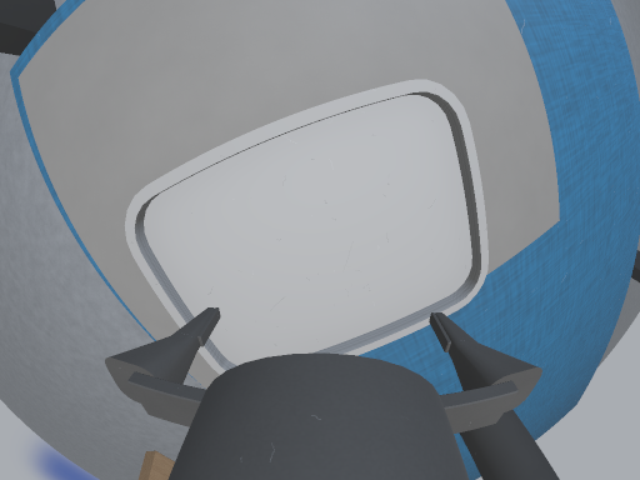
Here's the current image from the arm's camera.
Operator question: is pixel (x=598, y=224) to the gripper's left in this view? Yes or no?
No
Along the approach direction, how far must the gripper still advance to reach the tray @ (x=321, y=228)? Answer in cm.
4.5 cm
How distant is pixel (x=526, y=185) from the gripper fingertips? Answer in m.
0.193 m
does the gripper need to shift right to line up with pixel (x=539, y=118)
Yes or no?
Yes
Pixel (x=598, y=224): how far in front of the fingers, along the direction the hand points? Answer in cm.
10.4 cm
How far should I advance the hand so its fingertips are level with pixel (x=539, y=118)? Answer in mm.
74 mm
